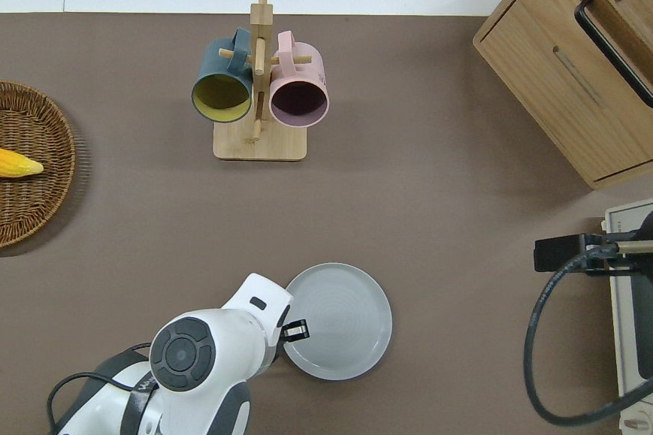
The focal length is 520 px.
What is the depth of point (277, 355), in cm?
70.2
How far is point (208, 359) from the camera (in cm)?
50.1
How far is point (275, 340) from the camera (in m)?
0.645
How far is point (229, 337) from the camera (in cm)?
53.0
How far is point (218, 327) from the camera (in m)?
0.526
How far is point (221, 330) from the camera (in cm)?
52.6
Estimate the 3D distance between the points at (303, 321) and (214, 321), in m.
0.244
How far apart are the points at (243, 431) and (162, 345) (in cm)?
14.7
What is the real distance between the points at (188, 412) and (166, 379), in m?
0.041
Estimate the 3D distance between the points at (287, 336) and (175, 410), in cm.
24.2
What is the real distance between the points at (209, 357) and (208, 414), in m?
0.066
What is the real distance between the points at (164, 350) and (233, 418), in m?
0.104
